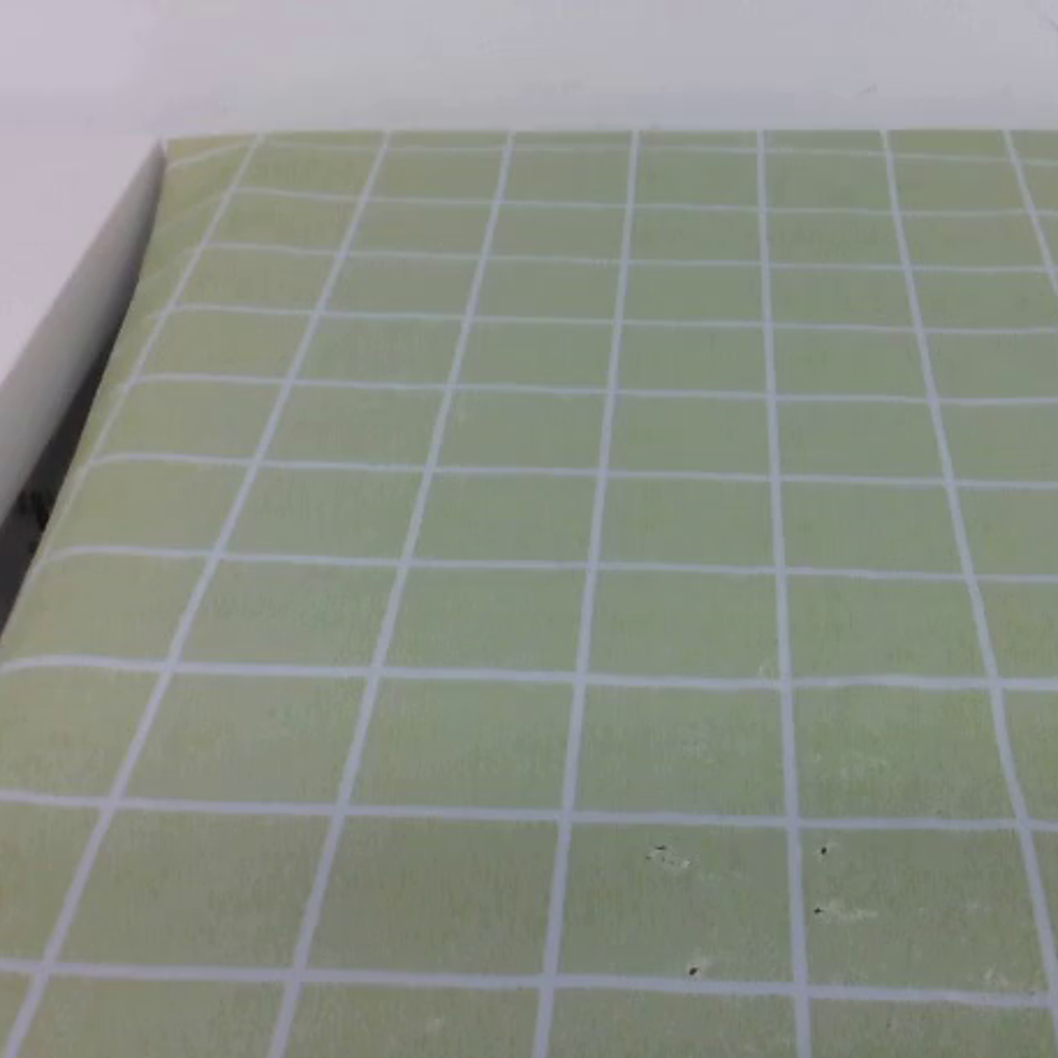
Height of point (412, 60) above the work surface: 2.3 centimetres
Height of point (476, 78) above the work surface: 1.7 centimetres
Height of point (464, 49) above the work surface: 2.8 centimetres
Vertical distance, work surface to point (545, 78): 1.7 centimetres
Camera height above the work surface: 23.6 centimetres
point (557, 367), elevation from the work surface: 0.0 centimetres
